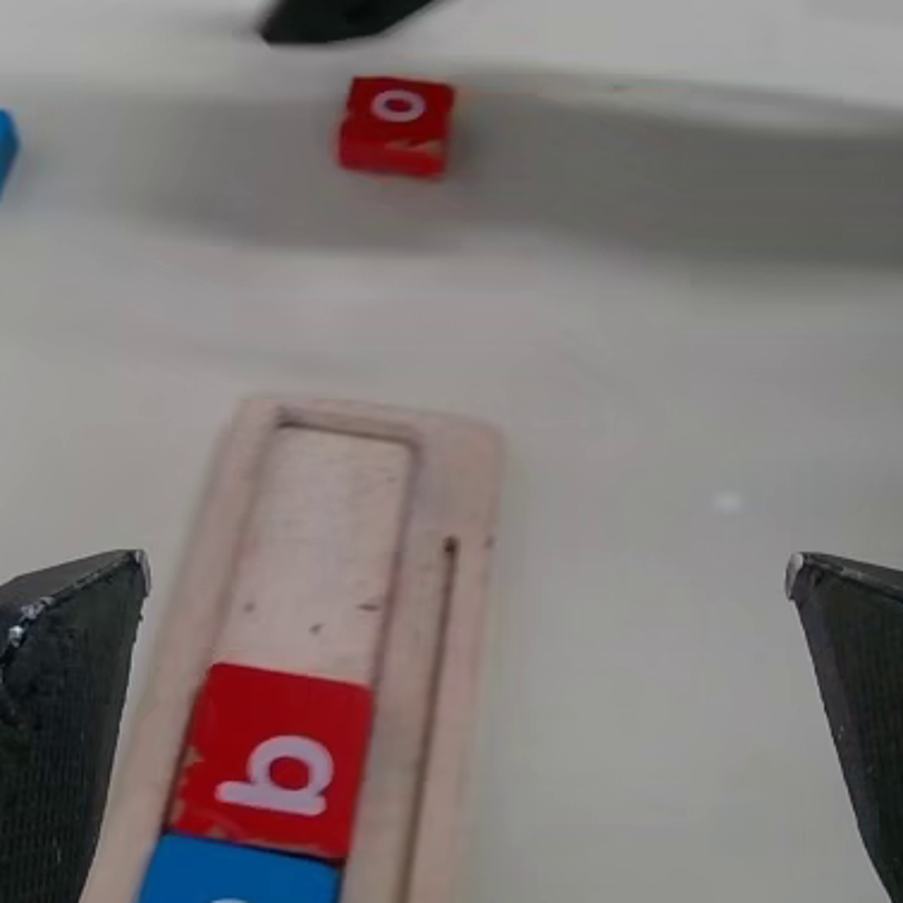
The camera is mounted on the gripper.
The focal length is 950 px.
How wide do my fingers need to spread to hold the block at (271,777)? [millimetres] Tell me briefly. That'd be about 30 mm.
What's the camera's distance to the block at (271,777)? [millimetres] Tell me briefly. 161 mm or so.
